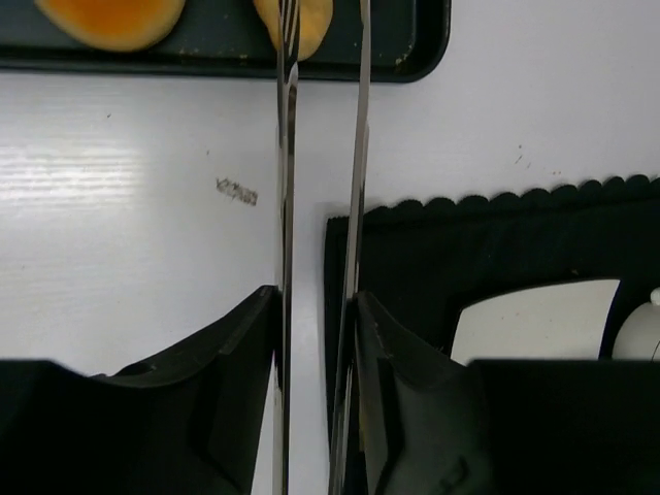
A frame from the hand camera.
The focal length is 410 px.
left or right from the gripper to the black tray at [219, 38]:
Left
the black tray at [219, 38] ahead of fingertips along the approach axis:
186 mm
